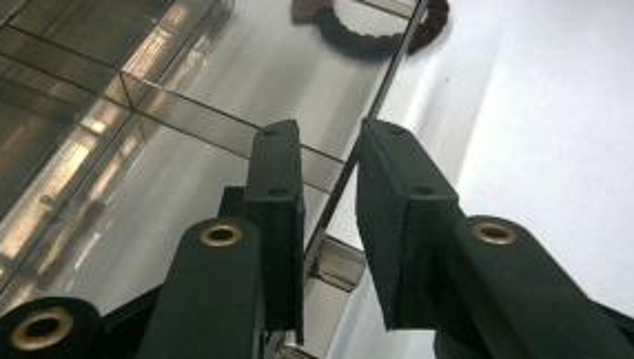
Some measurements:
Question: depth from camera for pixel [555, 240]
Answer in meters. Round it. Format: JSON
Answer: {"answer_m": 0.16}

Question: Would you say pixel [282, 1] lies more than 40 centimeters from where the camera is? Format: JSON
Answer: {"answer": false}

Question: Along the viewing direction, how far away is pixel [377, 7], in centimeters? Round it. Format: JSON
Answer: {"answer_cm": 21}

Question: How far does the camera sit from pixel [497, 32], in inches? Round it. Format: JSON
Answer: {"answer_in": 8}

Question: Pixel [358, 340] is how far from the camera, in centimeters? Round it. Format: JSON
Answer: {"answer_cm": 14}

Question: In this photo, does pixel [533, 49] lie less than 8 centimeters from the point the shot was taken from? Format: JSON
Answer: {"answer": false}

